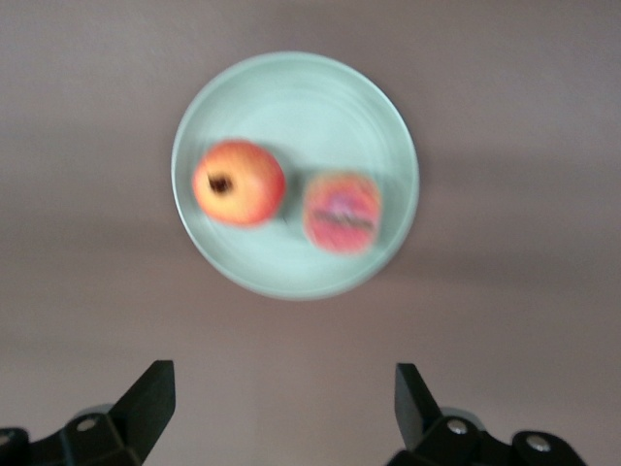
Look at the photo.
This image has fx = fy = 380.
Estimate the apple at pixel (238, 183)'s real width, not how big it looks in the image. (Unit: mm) Probably around 74 mm.
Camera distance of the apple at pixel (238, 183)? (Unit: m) Somewhere near 0.296 m.
